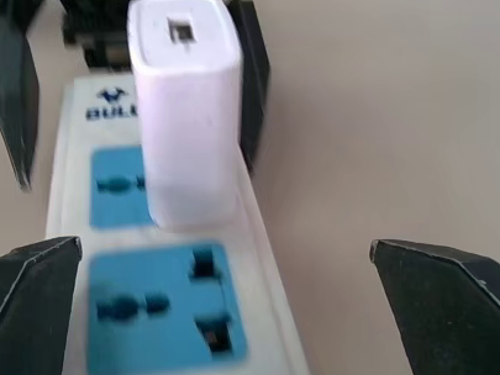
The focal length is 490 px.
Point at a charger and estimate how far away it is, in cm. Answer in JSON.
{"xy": [183, 104], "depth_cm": 10.7}
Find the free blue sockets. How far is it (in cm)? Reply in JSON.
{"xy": [157, 315], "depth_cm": 11.4}
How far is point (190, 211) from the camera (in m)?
0.13
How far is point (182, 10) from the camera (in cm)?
12.1
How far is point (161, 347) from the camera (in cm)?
10.7
